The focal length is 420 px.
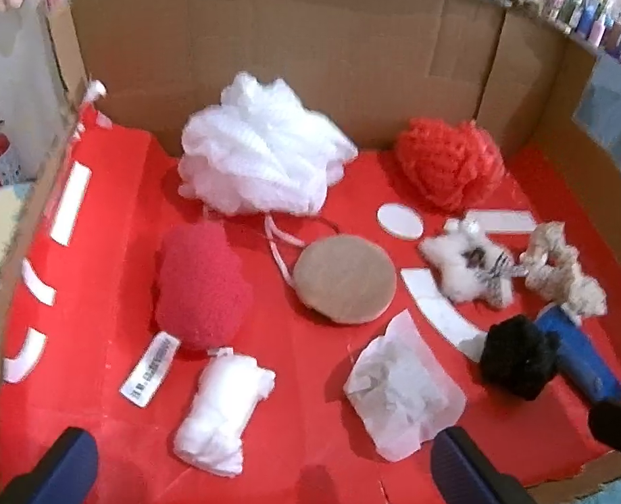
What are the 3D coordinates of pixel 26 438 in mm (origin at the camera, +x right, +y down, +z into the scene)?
(-106, 67, 116)

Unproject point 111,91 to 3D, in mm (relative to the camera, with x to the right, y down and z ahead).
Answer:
(-126, -111, 237)

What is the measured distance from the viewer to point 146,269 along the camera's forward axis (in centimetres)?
20.2

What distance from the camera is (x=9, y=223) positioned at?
0.24 m

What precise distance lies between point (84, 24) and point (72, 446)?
0.24 meters

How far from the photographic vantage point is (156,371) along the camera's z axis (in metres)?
0.17

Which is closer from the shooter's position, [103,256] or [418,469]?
[418,469]

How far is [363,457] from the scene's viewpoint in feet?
0.53

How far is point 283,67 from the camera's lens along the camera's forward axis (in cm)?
25.4

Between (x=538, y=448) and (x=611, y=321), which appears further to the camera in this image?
(x=611, y=321)

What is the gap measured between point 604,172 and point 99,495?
0.36 m

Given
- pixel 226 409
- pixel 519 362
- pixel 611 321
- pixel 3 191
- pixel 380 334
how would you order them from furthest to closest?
pixel 3 191, pixel 611 321, pixel 380 334, pixel 519 362, pixel 226 409

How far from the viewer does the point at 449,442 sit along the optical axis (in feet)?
0.32

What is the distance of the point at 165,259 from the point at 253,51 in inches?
5.78

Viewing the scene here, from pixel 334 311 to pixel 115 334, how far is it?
104 millimetres

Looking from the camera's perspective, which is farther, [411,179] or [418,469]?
[411,179]

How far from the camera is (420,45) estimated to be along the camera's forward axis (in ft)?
0.83

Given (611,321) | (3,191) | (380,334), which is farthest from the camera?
(3,191)

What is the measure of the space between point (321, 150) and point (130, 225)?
11.3 cm

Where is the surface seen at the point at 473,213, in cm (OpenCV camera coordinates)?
(11.9, -3.0, 28.7)

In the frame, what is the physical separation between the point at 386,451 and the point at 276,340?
74 mm

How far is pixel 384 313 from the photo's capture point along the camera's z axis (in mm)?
212

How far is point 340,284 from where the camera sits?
20.8 cm
